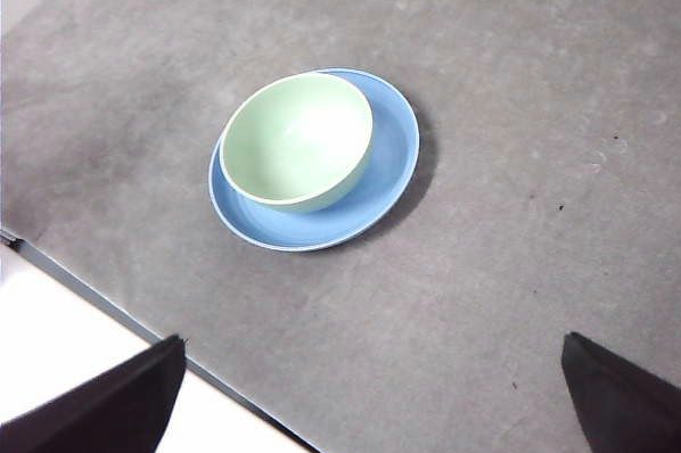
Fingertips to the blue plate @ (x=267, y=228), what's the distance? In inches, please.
14 inches.
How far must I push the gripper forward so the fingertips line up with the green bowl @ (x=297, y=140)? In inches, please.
15 inches.
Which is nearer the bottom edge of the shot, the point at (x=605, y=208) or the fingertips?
The fingertips.
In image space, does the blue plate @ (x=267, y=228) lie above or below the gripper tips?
Above.
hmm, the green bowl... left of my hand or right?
Left.
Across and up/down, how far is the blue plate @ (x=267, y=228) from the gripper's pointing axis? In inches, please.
4 inches left, 4 inches down.
